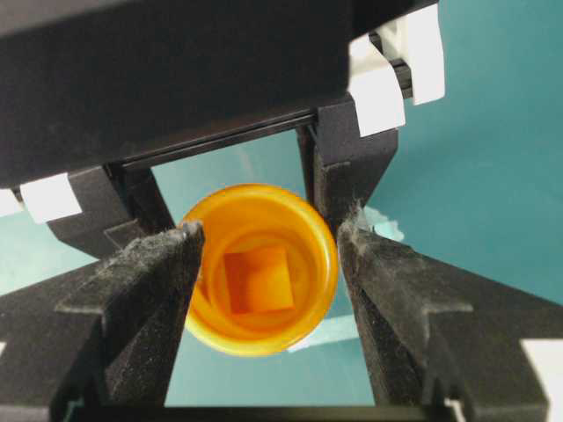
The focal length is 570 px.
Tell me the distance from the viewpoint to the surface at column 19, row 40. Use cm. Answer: It's 6.3 cm away.
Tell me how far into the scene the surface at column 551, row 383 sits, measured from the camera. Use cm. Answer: Roughly 7.8 cm from the viewpoint.
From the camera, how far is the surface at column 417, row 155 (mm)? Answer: 317 mm from the camera.
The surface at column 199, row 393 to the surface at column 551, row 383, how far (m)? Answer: Roughly 0.244 m in a straight line.
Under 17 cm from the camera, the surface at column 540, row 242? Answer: no
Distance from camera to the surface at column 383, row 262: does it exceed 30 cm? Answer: no
